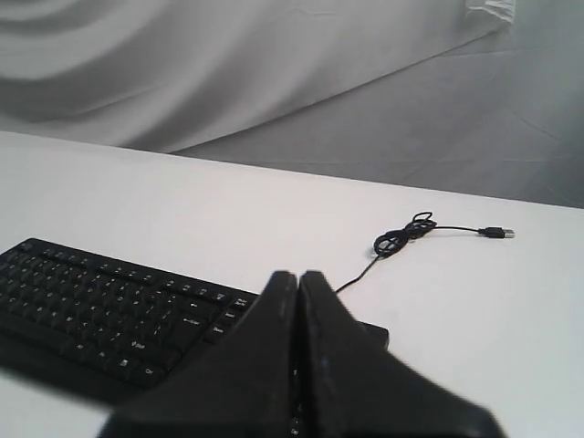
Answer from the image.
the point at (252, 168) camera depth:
73.6 cm
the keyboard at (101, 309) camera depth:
41.7 cm
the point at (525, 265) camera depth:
47.5 cm
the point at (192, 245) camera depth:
54.1 cm
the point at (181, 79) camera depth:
96.0 cm
